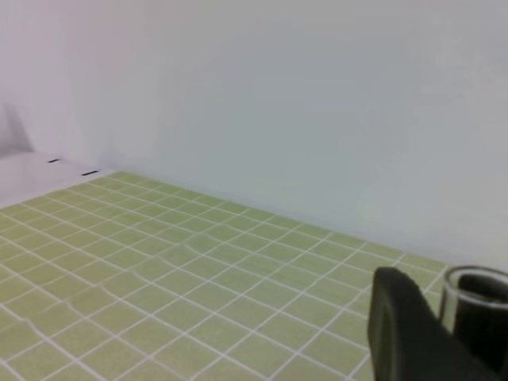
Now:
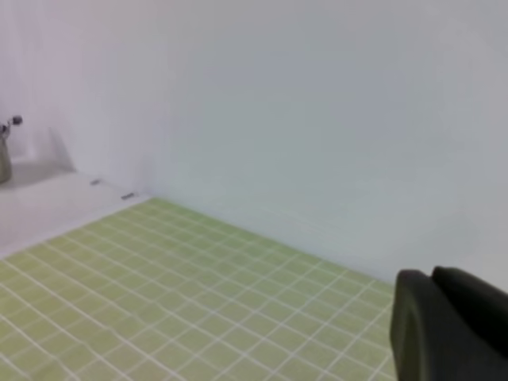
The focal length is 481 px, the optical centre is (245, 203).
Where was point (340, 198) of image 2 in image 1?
[355, 143]
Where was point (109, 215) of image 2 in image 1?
[60, 190]
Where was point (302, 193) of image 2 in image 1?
[303, 142]
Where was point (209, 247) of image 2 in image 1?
[184, 220]
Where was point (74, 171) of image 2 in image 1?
[31, 151]
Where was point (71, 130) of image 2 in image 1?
[26, 101]
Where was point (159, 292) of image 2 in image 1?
[108, 273]
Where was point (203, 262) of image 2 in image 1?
[173, 236]
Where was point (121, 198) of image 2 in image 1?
[82, 175]
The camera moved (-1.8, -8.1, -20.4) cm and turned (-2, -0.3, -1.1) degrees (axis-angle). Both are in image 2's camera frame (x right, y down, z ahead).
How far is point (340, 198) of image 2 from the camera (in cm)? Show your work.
Match in image 1: (355, 143)
Lens distortion: small
With the camera's turn undone = (355, 143) rotated by (2, 0.3, 1.1) degrees = (360, 128)
Parallax in y = 128 − 198 = -70 px
Pixels from centre = 128 − 203 = -75 px
Depth = (focal length × move down − pixels from centre × move ahead) / parallax = (481 × (-8.1) − (-75) × (-20.4)) / (-70) = (-3896.1 − 1530) / (-70) = -5426.1 / (-70) = 77.5 cm
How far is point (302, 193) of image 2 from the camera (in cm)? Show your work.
Match in image 1: (303, 142)
Lens distortion: small
With the camera's turn undone = (303, 142) rotated by (2, 0.3, 1.1) degrees = (307, 126)
Parallax in y = 126 − 193 = -67 px
Pixels from centre = 126 − 203 = -77 px
Depth = (focal length × move down − pixels from centre × move ahead) / parallax = (481 × (-8.1) − (-77) × (-20.4)) / (-67) = (-3896.1 − 1570.8) / (-67) = -5466.9 / (-67) = 81.6 cm
